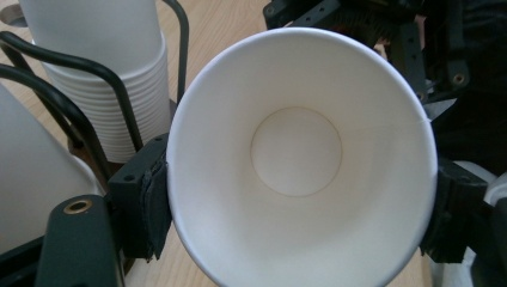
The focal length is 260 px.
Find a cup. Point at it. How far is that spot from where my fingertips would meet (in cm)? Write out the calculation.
Where the fingertips would meet: at (276, 148), depth ≈ 11.2 cm
Cup: at (295, 148), depth ≈ 12.5 cm
Ahead = object depth - fingertip depth = 12.5 - 11.2 = 1.3 cm
Right of the fingertips ≈ 1.1 cm
Down from the fingertips ≈ 0.1 cm
Straight-line distance = sqrt(ahead^2 + right^2 + down^2) = sqrt(1.3^2 + 1.1^2 + 0.1^2) = 1.7 cm
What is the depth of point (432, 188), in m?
0.069
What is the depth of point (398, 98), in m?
0.073
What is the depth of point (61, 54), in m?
0.129
